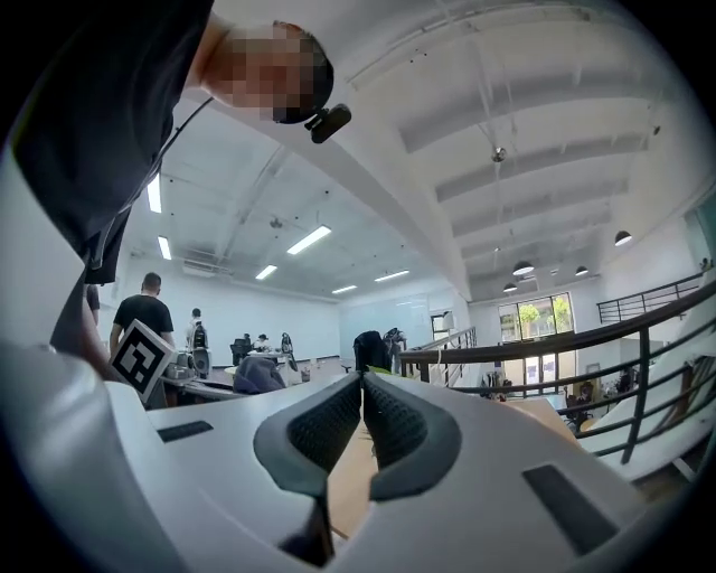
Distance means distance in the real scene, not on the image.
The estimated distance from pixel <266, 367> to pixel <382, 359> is 2.4 metres.
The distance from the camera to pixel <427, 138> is 1.7 metres.
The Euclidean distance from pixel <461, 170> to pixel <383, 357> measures 3.3 metres.
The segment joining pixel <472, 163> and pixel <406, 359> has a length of 3.1 metres.
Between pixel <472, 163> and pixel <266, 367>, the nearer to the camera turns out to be pixel <266, 367>.
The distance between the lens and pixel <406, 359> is 1.0 metres.
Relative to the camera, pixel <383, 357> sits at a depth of 2.4 metres.
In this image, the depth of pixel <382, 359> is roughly 2.4 metres.
